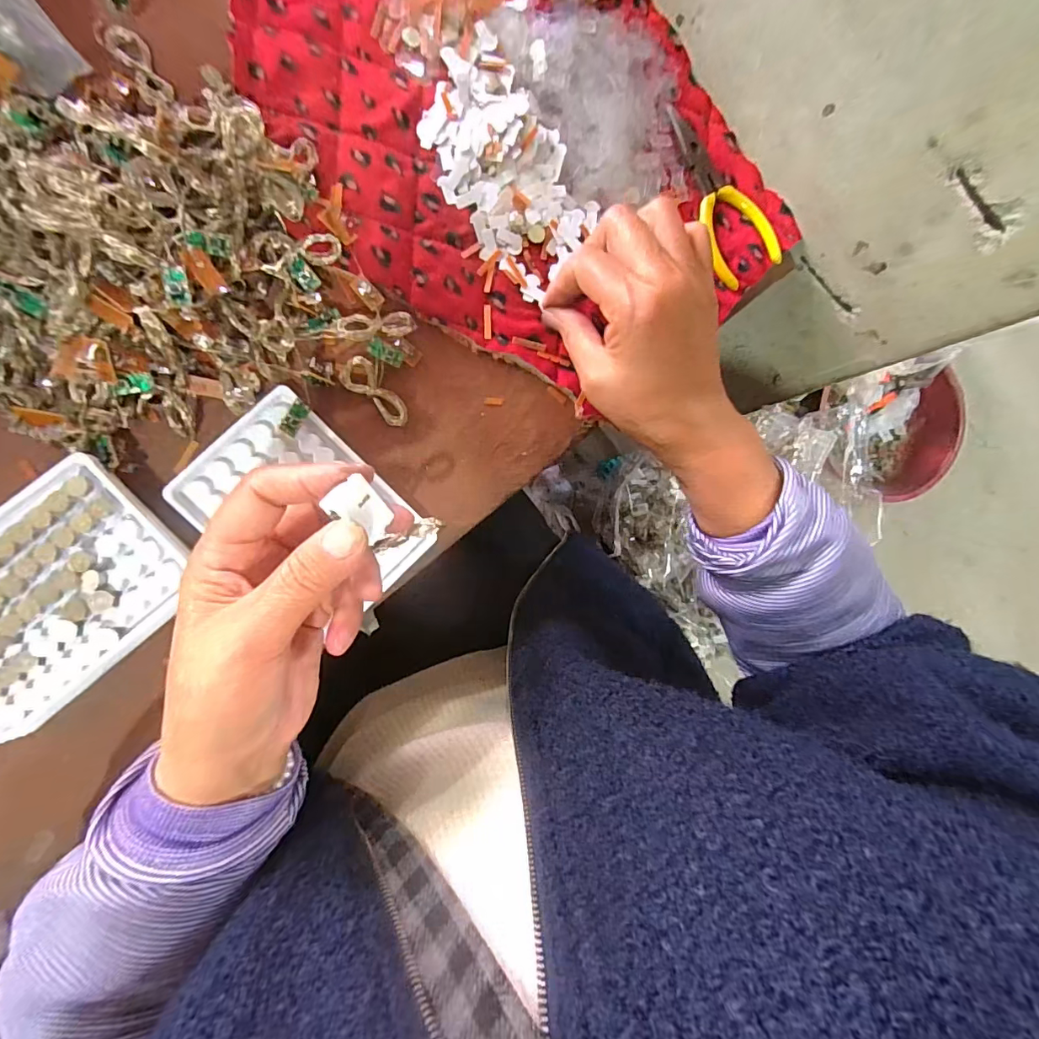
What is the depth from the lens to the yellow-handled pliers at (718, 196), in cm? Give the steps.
Opposite edges: (675, 108), (729, 291)
Actual span across the line of sight ≈ 13.0 cm
Apparent span = √((729 - 675)² + (291 - 108)²) = 191 px
Focal length ≈ 480 px
Depth = focal length · actual span / apparent span = 480 · 13.0 / 191 = 32.7 cm
